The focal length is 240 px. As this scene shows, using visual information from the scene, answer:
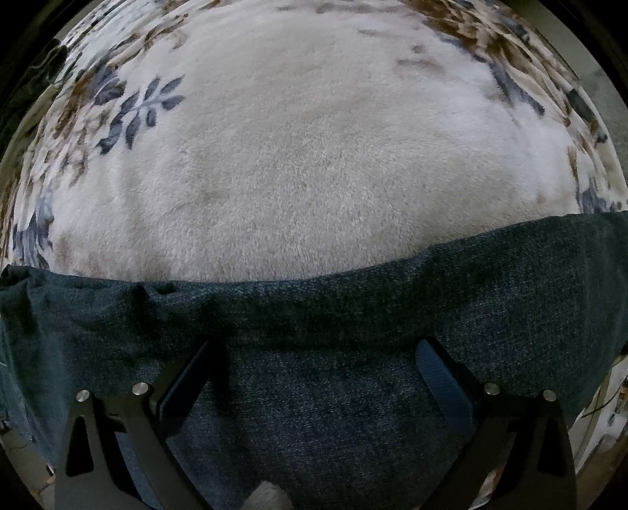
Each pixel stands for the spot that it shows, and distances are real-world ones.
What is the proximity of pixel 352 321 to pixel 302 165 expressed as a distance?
0.078m

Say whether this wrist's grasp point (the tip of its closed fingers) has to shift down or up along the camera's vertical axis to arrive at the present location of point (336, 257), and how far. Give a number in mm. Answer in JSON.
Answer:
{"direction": "up", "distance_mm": 38}

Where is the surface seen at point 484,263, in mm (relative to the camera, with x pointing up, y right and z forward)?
(0, 87, 103)

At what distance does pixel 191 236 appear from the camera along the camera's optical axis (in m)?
0.111

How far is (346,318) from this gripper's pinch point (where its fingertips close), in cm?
3.5

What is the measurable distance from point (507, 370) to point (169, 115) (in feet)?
0.865

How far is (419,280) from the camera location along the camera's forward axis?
0.328 feet

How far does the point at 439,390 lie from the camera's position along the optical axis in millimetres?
80

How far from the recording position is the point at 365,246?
4.33 inches

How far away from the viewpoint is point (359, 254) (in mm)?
110

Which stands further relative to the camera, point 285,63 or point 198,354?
point 285,63

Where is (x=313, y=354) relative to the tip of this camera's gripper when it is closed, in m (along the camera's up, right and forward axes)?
(-0.006, -0.001, -0.027)

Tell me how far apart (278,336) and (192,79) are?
0.619 feet

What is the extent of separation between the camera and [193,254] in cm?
11.1

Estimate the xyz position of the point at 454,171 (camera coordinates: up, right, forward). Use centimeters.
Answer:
(5.2, 7.7, 11.1)

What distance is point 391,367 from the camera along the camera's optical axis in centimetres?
10.1

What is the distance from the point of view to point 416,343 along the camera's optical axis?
0.341 feet

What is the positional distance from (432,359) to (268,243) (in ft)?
0.294

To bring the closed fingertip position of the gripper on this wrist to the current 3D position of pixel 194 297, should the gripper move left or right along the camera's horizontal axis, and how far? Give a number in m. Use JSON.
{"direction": "left", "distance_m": 0.055}

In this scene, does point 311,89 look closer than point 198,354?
No

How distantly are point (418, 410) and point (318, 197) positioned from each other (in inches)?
4.52

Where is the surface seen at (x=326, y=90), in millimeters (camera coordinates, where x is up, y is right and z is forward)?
(105, 6, 117)

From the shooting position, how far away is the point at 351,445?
89 mm

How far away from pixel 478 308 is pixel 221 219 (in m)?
0.137
